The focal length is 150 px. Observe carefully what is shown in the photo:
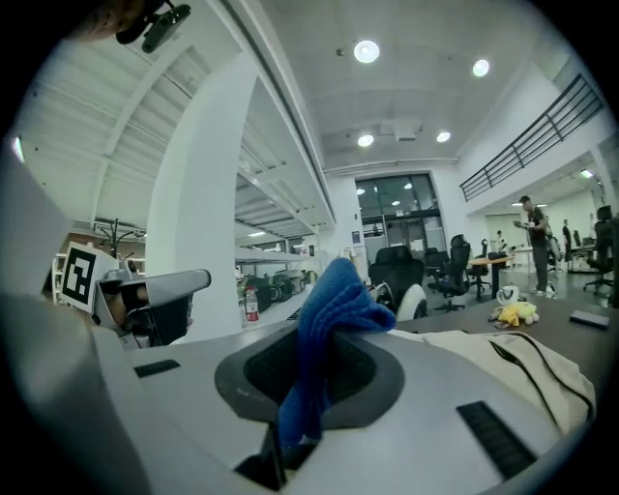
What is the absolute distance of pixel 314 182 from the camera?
2.29 metres

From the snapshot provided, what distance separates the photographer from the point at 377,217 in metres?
5.45

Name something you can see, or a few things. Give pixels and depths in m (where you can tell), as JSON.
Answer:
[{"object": "backpack", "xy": [517, 363]}, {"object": "cloth", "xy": [324, 334], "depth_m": 0.081}]

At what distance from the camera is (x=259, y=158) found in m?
1.83

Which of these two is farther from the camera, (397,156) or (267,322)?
(397,156)

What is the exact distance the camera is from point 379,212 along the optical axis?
17.922 ft

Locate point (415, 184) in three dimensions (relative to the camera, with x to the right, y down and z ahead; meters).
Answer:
(4.277, -2.690, 5.093)

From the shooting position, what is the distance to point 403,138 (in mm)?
3577

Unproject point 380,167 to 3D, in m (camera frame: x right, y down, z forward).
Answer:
(2.742, -3.290, 5.202)

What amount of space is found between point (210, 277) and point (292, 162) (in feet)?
6.49

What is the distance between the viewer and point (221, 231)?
415 mm

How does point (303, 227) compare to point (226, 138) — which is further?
point (303, 227)

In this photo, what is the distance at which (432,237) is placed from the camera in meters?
4.75

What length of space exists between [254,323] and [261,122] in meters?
1.65

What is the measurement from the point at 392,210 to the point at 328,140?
3.72 metres

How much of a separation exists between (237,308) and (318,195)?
267.7 centimetres

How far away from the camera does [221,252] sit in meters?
0.41

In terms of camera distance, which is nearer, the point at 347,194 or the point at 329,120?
the point at 329,120
